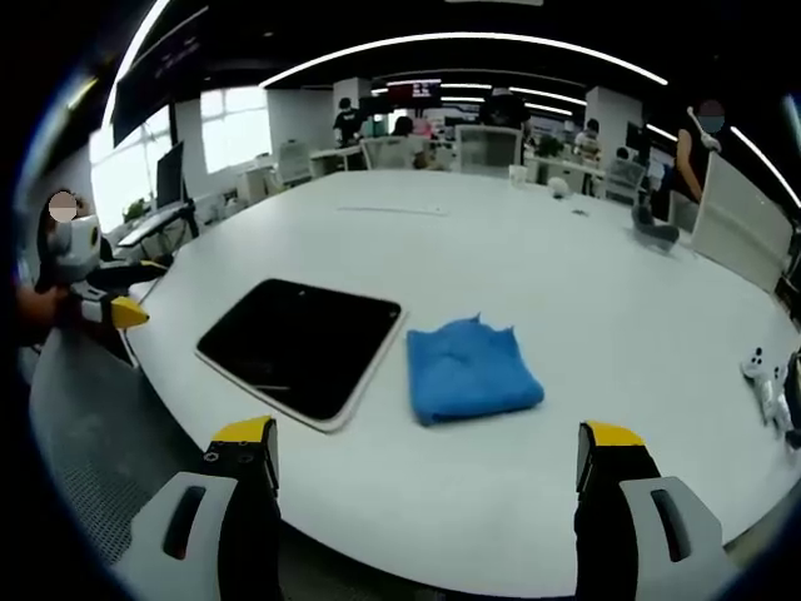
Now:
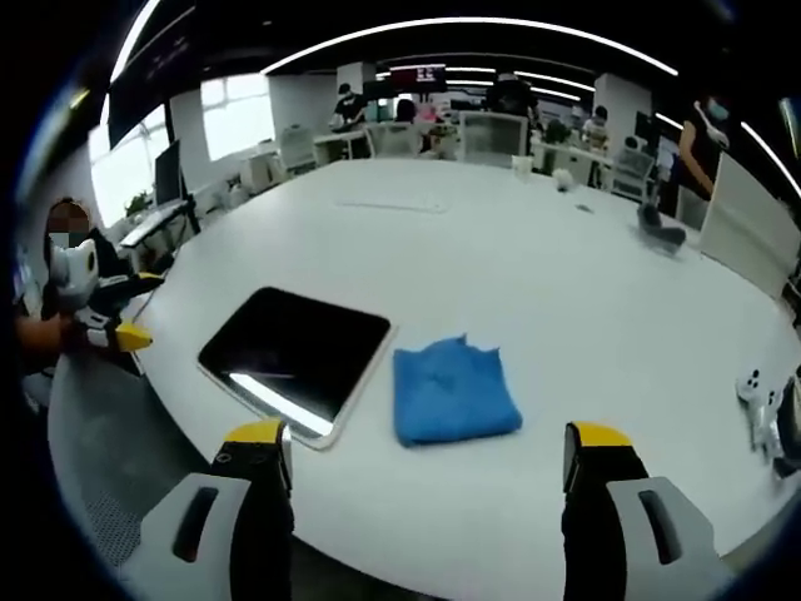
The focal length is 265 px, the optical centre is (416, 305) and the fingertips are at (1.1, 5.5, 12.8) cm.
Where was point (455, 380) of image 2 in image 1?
[472, 357]
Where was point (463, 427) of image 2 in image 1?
[484, 402]
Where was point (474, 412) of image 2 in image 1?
[494, 387]
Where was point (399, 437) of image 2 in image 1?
[417, 414]
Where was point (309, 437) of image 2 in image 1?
[319, 419]
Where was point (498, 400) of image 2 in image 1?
[517, 375]
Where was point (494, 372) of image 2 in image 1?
[510, 350]
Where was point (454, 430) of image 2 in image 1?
[475, 404]
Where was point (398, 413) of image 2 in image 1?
[415, 391]
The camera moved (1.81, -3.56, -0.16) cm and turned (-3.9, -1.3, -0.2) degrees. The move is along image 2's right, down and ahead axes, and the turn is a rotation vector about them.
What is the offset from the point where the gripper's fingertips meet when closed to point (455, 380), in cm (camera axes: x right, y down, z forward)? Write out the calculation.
Same point in image 1: (472, 357)
Lens distortion: small
Without the rotation = (472, 357) rotated by (3.9, 1.3, 0.2) degrees = (478, 339)
Disparity in y = 339 - 380 = -41 px
Pixels from centre = 339 - 305 = 34 px
Depth = (focal length * move down - pixels from centre * move ahead) / disparity = (265 * (-3.56) - 34 * (-0.16)) / (-41) = (-943.4 - (-5.44)) / (-41) = -937.96 / (-41) = 22.9 cm
Right of the camera ≈ 3.4 cm
Down from the camera ≈ 6.7 cm
Offset = (right, down, depth) - fingertips = (3.4, 6.7, 22.9) - (1.1, 5.5, 12.8) = (2.3, 1.2, 10.1) cm
Between the fingers? no
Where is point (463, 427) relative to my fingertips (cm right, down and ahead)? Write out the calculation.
Same point in image 1: (484, 402)
Lens distortion: too large to triangulate
Depth by eye ≈ 18.6 cm
Right of the camera ≈ 3.6 cm
Down from the camera ≈ 9.4 cm
Offset = (right, down, depth) - fingertips = (3.6, 9.4, 18.6) - (1.1, 5.5, 12.8) = (2.5, 3.9, 5.8) cm
Between the fingers? no
